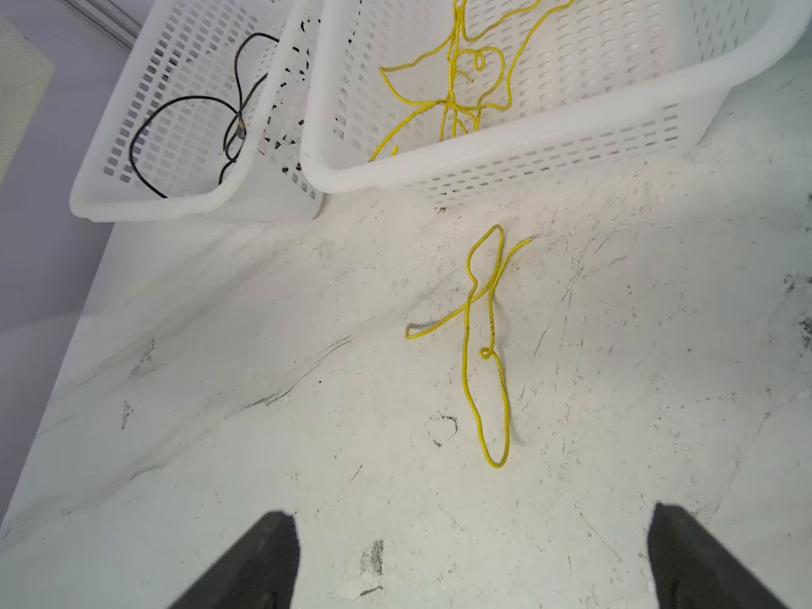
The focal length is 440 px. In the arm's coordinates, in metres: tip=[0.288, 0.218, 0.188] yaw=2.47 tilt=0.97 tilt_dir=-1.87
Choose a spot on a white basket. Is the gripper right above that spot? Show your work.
White basket: at (638, 94)
Spot straight below the gripper: (612, 502)
Error right in the picture ≈ 0.050 m
Error up in the picture ≈ 0.147 m
Picture right, in the arm's axes = (cos(yaw), sin(yaw)) = (cos(2.47), sin(2.47)) = (-0.783, 0.622)
Picture up, in the arm's axes = (-sin(yaw), cos(yaw)) = (-0.622, -0.783)
Move = error right · picture right + error up · picture up = 0.050 · (-0.783, 0.622) + 0.147 · (-0.622, -0.783) = (-0.131, -0.084) m
New position = tip + move = (0.288, 0.218) + (-0.131, -0.084) = (0.157, 0.134) m
Distance to move = √((-0.131)² + (-0.084)²) = 0.156 m
Lined up (within 0.02 m)? 0.156 ≥ 0.02, so no
